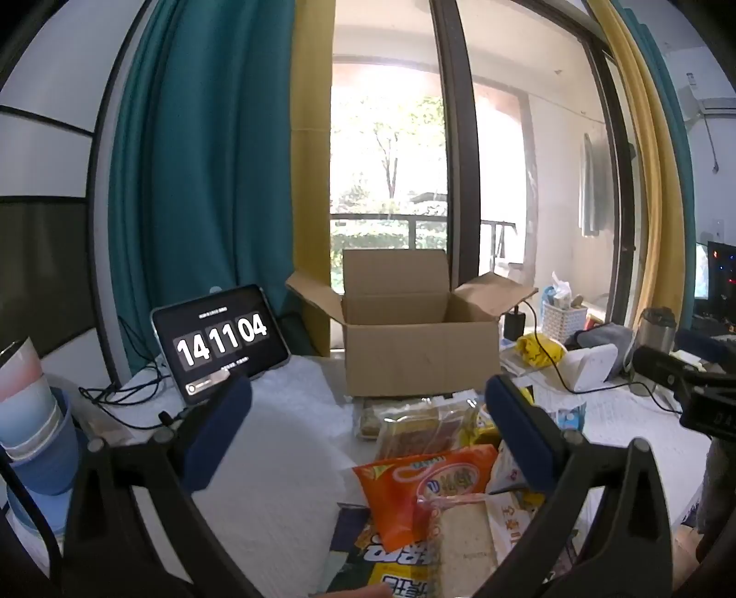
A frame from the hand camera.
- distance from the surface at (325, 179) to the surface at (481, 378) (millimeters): 480
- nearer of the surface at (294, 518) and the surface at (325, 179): surface at (294, 518)
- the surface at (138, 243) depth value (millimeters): 433
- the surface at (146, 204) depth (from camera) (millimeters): 427
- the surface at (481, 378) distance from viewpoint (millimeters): 429
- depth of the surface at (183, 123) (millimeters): 388
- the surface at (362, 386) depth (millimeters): 412
